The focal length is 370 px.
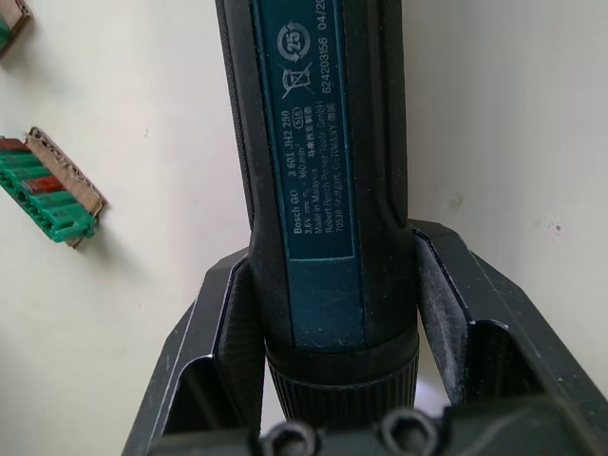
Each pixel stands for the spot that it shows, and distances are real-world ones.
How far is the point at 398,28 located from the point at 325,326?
2.27 inches

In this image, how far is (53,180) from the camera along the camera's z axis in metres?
0.127

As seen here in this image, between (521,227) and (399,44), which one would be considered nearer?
(399,44)

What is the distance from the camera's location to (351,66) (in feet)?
0.202

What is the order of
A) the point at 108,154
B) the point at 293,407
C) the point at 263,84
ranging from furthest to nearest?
the point at 108,154
the point at 293,407
the point at 263,84

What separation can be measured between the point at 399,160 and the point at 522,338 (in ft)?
0.119

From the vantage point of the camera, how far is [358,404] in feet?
0.262

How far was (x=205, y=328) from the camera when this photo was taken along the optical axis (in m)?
0.065

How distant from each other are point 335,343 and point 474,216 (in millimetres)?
52

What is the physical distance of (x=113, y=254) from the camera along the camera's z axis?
0.126m

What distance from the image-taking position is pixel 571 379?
0.054 m

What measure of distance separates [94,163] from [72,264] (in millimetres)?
39

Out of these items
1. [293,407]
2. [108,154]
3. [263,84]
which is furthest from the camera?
[108,154]

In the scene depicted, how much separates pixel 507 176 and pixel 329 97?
0.187ft

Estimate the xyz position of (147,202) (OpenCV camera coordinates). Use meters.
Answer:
(-0.049, -0.007, 0.117)

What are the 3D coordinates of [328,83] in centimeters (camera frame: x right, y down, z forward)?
(0.4, -2.4, 6.2)

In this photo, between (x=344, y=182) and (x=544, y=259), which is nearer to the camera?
(x=344, y=182)

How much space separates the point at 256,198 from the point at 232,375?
0.032m

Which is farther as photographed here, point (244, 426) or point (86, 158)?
point (86, 158)

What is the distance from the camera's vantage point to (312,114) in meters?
0.064

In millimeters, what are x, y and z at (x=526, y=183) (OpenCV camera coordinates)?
(57, -11, 93)

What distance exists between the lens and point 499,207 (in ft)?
0.316

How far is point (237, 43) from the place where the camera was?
0.064m
